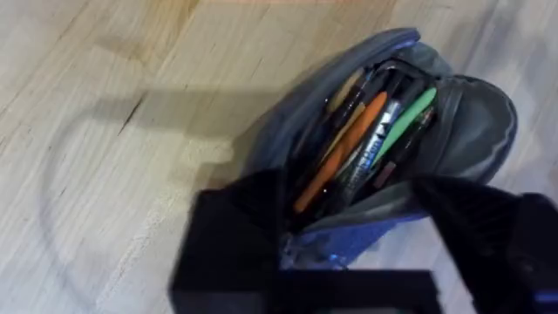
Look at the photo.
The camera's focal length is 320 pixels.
Q: In this picture, how far from the camera is the bag near (x=453, y=113)?
A: 234 mm
Q: How far is the spot at pixel (x=489, y=149) to the bag near (x=453, y=113)?
A: 40 mm
Q: I need to know which of the spot at pixel (x=489, y=149) and the spot at pixel (x=494, y=59) is farther from the camera.
A: the spot at pixel (x=494, y=59)
Q: Can you tell how far the spot at pixel (x=200, y=38) is from the camera?
A: 242 mm
Q: camera to the spot at pixel (x=507, y=189) distance pls
A: 300 mm
Q: Judging by depth only, is the spot at pixel (x=166, y=133) nearer to the viewer than the spot at pixel (x=518, y=75)?
A: yep
Q: Depth of the spot at pixel (x=447, y=145) from the viewer?
A: 222 mm
